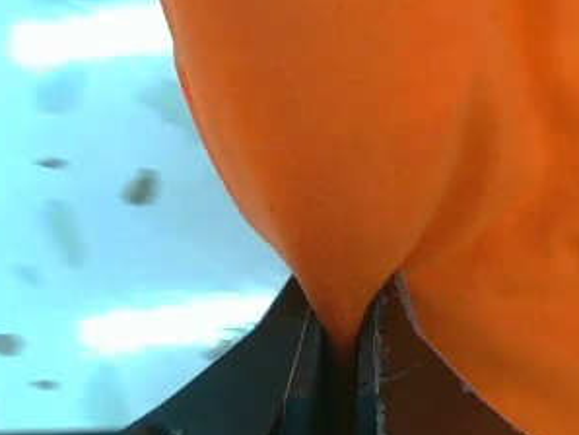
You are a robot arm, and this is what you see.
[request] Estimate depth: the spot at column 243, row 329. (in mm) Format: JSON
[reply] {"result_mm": 204}
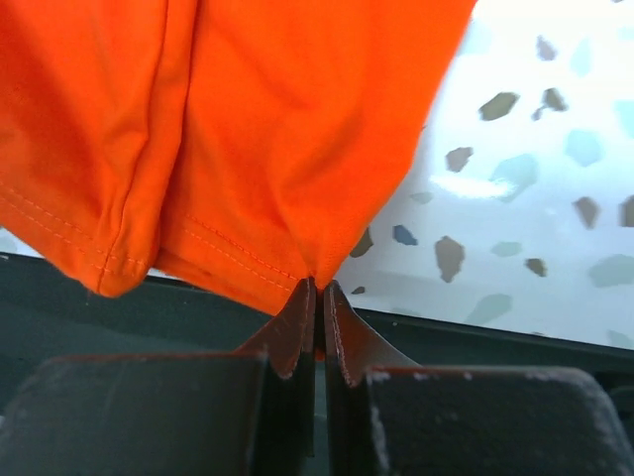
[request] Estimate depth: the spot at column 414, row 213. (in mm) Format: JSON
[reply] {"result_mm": 162}
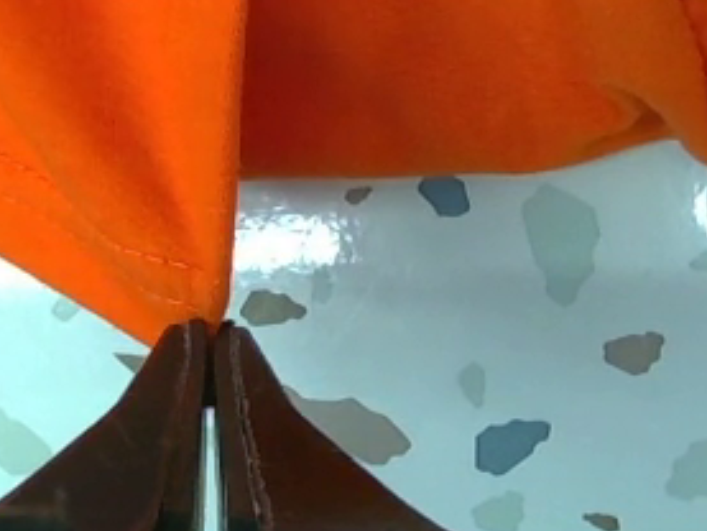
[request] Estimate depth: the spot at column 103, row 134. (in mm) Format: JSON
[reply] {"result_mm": 160}
